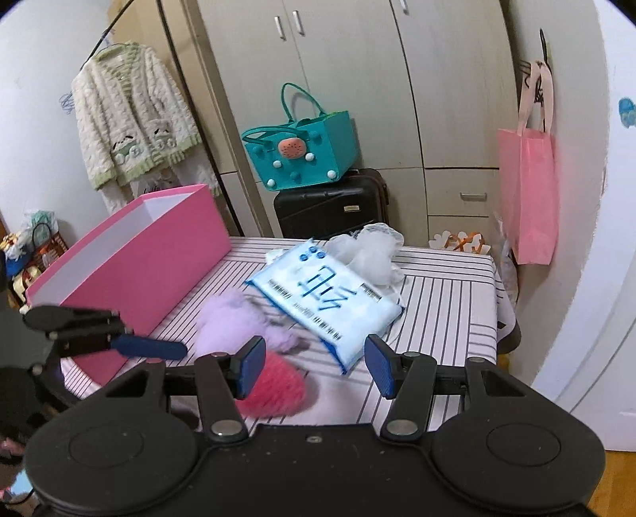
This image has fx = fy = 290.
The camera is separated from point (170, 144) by 110.8 centimeters.
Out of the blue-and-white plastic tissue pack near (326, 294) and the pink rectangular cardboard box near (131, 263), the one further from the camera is the pink rectangular cardboard box.
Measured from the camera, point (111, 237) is 42.0 centimeters away.
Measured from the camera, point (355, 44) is 71.1 centimeters away.
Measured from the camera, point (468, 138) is 77.8 centimeters away.
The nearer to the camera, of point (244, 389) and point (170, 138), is point (244, 389).
